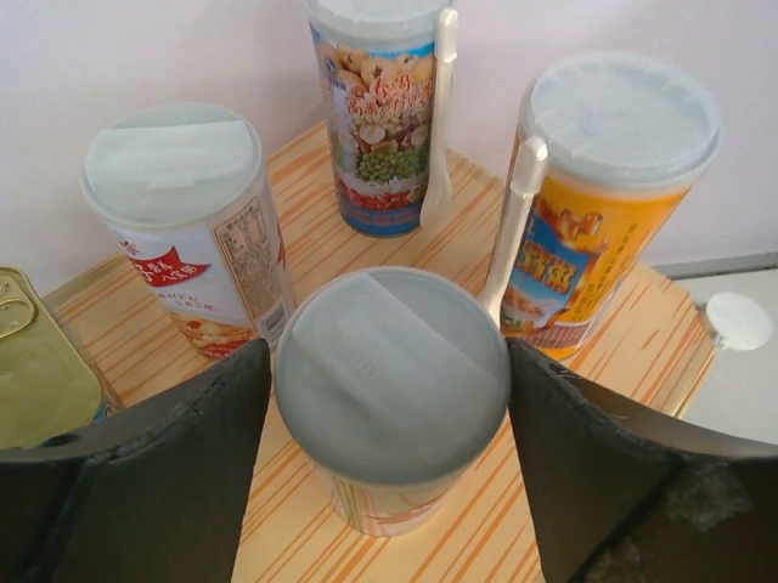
Prompt: Could you estimate how far the tall can @ (176,182) is from the camera? Roughly is fine.
Response: 17 centimeters

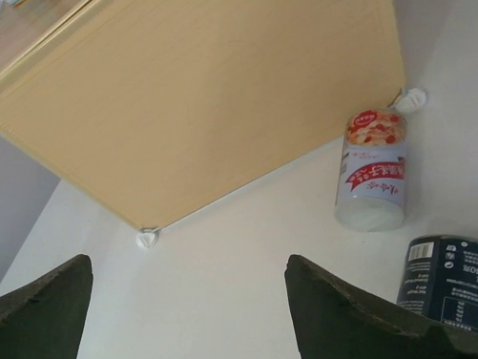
Prompt: Could you estimate how far the dark can @ (447,287) is from the camera? Roughly is fine.
Response: 28 centimeters

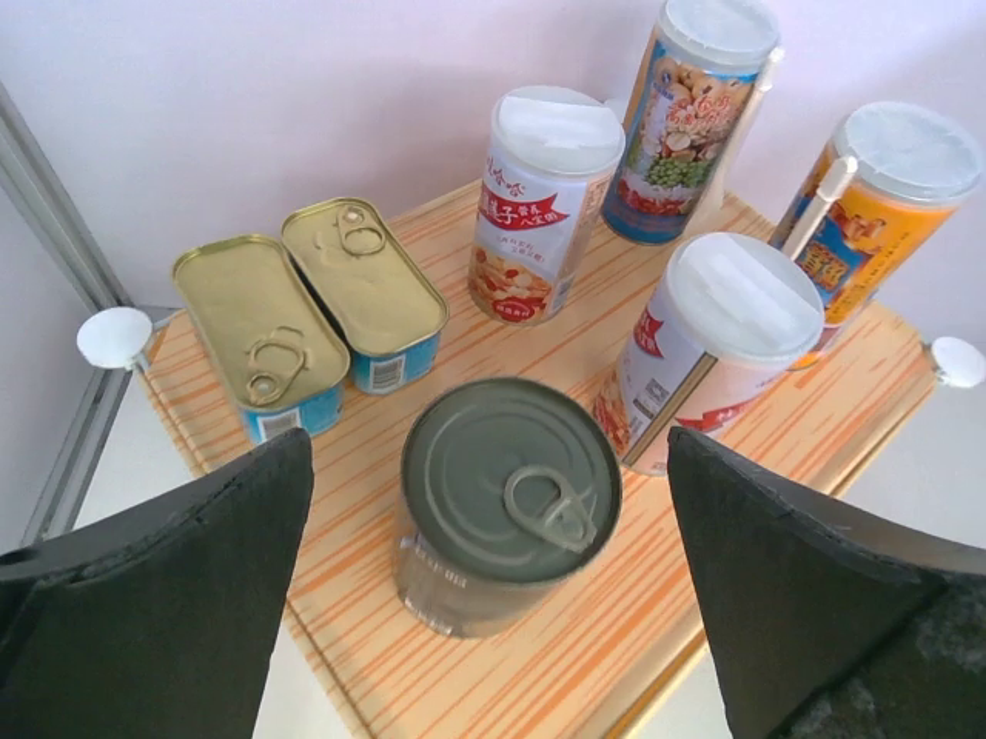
Prompt: Could you estimate how far the tall can @ (556,139) is from the camera? Roughly is fine.
Response: 28 centimeters

